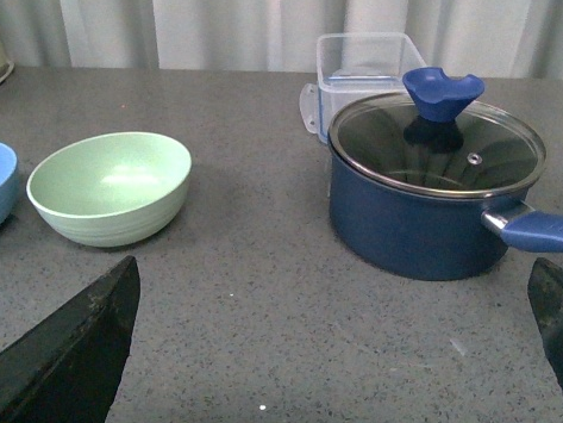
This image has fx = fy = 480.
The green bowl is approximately 13 cm in width.
